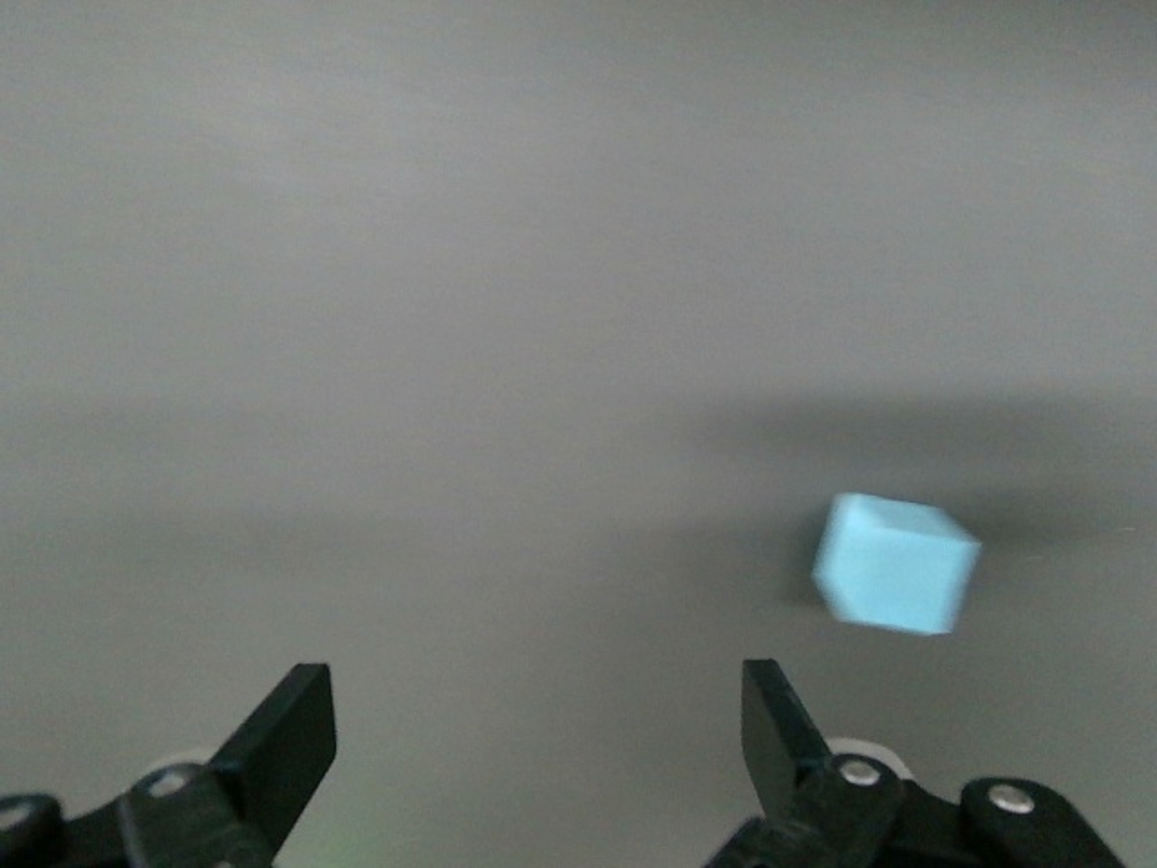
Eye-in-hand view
will need to grip the blue block, how wide is it
[mm] A rough figure will do. -> 93 mm
What depth would a depth sensor at the camera report for the blue block? [mm] A rough figure will do. -> 404 mm
